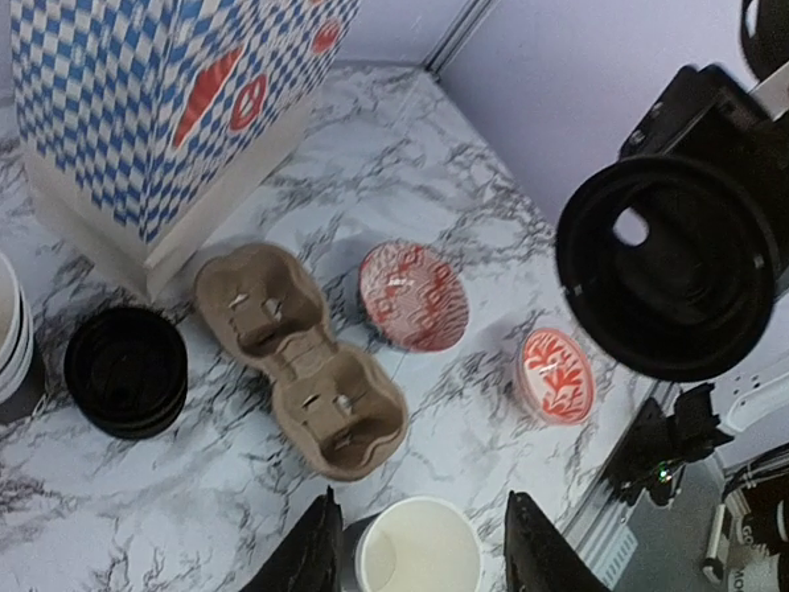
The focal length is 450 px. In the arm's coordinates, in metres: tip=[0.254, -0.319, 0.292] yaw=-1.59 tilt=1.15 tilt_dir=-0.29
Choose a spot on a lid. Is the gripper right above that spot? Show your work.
Lid: at (668, 254)
Spot straight below the gripper: (237, 541)
Gap right in the picture: about 0.089 m
Gap up in the picture: about 0.090 m
Picture right, in the arm's axes = (cos(yaw), sin(yaw)) = (cos(-1.59), sin(-1.59)) = (-0.019, -1.000)
Picture up, in the arm's axes = (-sin(yaw), cos(yaw)) = (1.000, -0.019)
Move = gap right * picture right + gap up * picture up = 0.089 * (-0.019, -1.000) + 0.090 * (1.000, -0.019) = (0.088, -0.091) m
Goal = tip + move = (0.254, -0.319) + (0.088, -0.091) = (0.342, -0.410) m
Length of the move = sqrt(0.088^2 + (-0.091)^2) = 0.127 m
Lined up (within 0.02 m)? 0.127 >= 0.02, so no
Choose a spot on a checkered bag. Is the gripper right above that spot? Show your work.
Checkered bag: at (148, 82)
Spot straight below the gripper: (237, 541)
Gap right in the picture: about -0.126 m
Gap up in the picture: about 0.167 m
Picture right, in the arm's axes = (cos(yaw), sin(yaw)) = (cos(-1.59), sin(-1.59)) = (-0.019, -1.000)
Picture up, in the arm's axes = (-sin(yaw), cos(yaw)) = (1.000, -0.019)
Move = gap right * picture right + gap up * picture up = -0.126 * (-0.019, -1.000) + 0.167 * (1.000, -0.019) = (0.169, 0.123) m
Goal = tip + move = (0.254, -0.319) + (0.169, 0.123) = (0.423, -0.196) m
Length of the move = sqrt(0.169^2 + 0.123^2) = 0.209 m
Lined up (within 0.02 m)? 0.209 >= 0.02, so no
